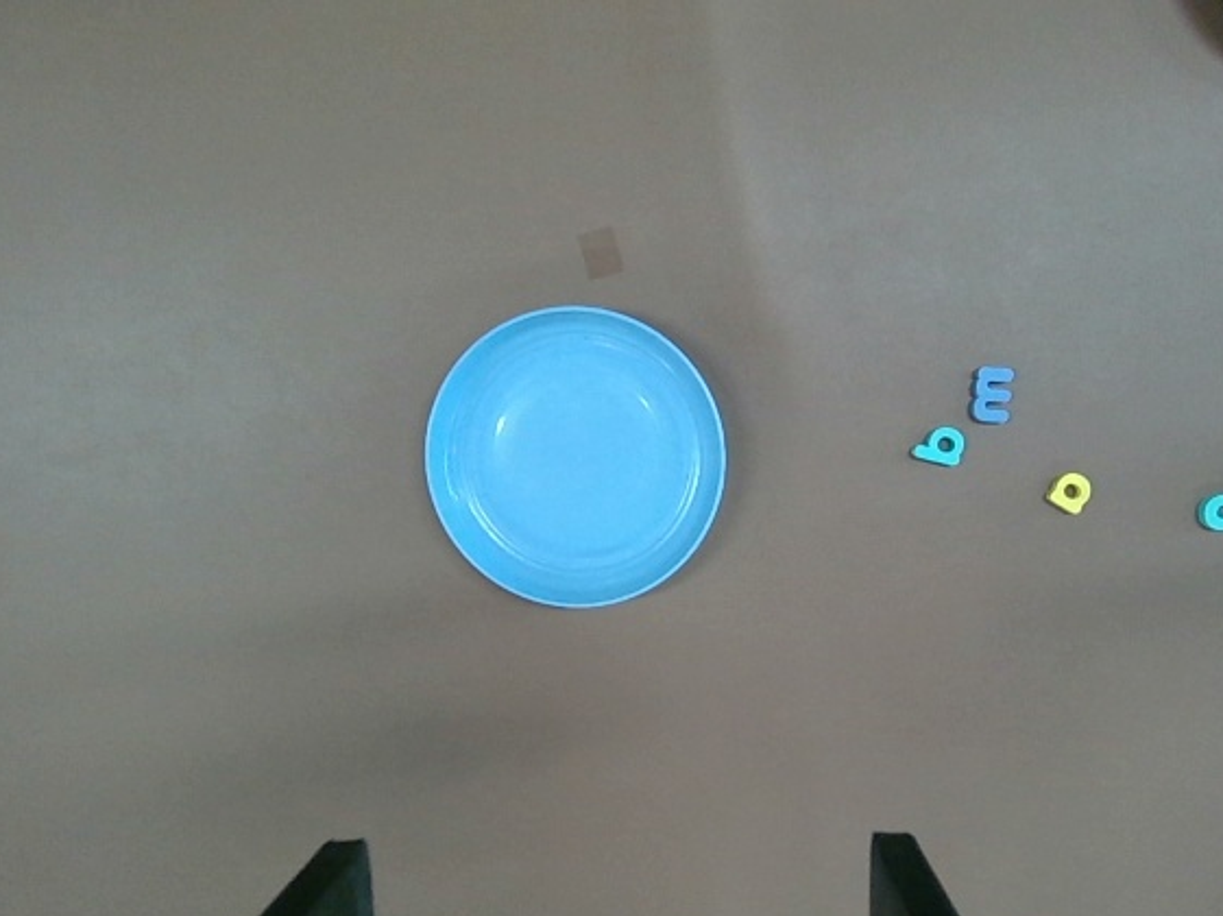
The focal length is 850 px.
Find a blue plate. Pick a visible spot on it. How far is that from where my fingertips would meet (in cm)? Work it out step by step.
Where the fingertips would meet: pixel (625, 852), depth ~ 16.4 cm
Blue plate: pixel (576, 435), depth ~ 57.1 cm
Forward = object depth - fingertip depth = 57.1 - 16.4 = 40.7 cm
Right of the fingertips ~ -5.8 cm
Down from the fingertips ~ -12.8 cm
Distance = sqrt(forward**2 + right**2 + down**2) = sqrt(40.7**2 + (-5.8)**2 + (-12.8)**2) = 43.1 cm
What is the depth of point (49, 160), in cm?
54.8
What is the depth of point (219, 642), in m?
0.599
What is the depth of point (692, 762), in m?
0.613
